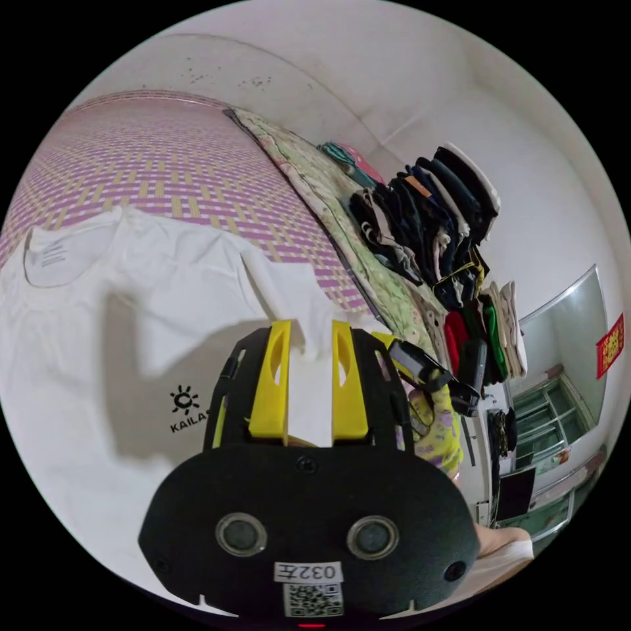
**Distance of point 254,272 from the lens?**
23.8 centimeters.

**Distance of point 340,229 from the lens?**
47.7 centimeters.

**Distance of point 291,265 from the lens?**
30.9 centimeters.

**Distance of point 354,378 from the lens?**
8.2 centimeters.

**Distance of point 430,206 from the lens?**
43.2 centimeters.

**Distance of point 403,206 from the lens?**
45.8 centimeters.

